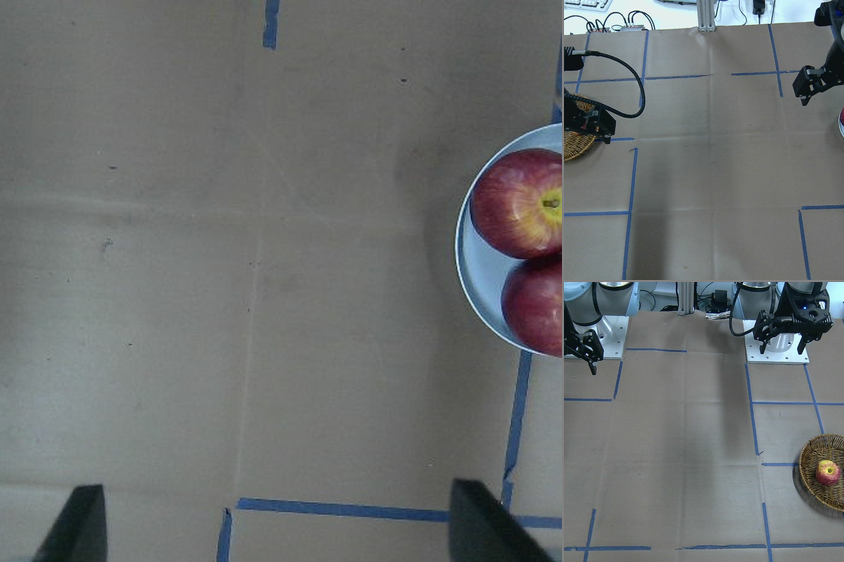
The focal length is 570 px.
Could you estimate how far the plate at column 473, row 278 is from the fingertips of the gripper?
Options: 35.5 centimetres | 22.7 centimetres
35.5 centimetres
